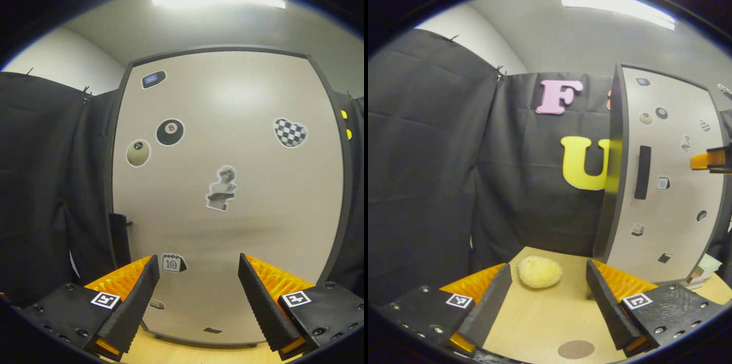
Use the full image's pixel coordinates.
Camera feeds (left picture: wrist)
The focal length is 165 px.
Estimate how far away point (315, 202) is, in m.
0.185
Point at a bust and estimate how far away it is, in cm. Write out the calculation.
Pixel: (222, 189)
Edges: (210, 184), (234, 192)
Size in the image = sqrt((234 - 210)^2 + (192 - 184)^2) = 25 px
Real size ≈ 3.4 cm
Depth = focal length * real size / size in the image = 165 * 3.4 / 25 = 22.4 cm
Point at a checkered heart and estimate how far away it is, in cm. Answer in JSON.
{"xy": [289, 132], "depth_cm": 18.9}
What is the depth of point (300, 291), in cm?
6.5
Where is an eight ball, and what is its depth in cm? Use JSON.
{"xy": [169, 132], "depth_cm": 22.9}
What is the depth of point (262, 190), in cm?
20.2
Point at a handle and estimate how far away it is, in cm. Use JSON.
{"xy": [119, 240], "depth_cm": 21.3}
